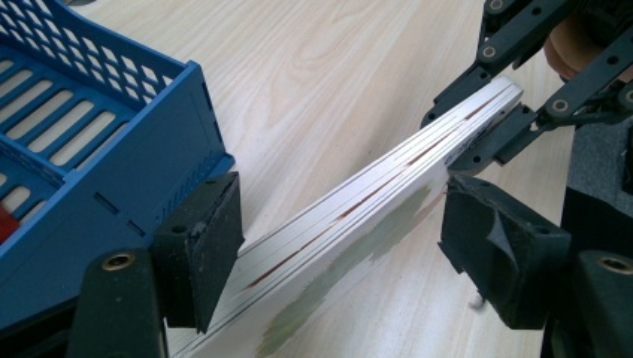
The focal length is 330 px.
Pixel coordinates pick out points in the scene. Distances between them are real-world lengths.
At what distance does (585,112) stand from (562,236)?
10.0 centimetres

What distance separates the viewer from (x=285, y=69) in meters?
0.311

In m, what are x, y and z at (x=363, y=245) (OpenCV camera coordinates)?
(0.020, 0.028, 0.137)

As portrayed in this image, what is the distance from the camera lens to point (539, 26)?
0.140 m

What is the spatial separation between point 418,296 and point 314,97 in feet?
0.610

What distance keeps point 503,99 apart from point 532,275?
92 millimetres

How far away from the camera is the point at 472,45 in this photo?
34.5cm

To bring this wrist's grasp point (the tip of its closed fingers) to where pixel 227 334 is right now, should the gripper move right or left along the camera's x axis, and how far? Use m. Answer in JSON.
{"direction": "left", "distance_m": 0.035}

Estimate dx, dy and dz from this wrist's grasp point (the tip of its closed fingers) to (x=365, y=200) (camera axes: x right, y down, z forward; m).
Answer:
(0.008, 0.001, 0.005)

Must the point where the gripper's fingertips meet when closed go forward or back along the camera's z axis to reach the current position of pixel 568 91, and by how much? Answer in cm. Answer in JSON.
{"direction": "forward", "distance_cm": 1.8}

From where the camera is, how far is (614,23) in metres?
0.141

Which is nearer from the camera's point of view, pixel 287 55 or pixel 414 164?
pixel 414 164

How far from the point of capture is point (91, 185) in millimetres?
146

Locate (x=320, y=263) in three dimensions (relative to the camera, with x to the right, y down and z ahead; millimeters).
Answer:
(2, 31, 117)

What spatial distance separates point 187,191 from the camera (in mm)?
227

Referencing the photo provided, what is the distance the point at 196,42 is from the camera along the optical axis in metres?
0.321

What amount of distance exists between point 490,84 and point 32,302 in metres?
0.224

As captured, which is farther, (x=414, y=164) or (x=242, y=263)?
(x=414, y=164)

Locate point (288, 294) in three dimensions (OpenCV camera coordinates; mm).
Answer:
(-10, 43, 120)

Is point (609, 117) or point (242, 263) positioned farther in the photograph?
point (609, 117)

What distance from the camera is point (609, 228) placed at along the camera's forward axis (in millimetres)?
316

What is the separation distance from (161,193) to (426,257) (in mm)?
182

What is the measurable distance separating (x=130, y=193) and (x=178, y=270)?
0.127m

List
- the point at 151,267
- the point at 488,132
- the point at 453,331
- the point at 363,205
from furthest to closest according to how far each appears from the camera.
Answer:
the point at 453,331 → the point at 488,132 → the point at 363,205 → the point at 151,267

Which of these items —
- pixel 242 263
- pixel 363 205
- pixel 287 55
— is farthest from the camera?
pixel 287 55

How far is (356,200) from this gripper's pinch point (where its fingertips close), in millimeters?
7

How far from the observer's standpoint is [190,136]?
0.200 meters
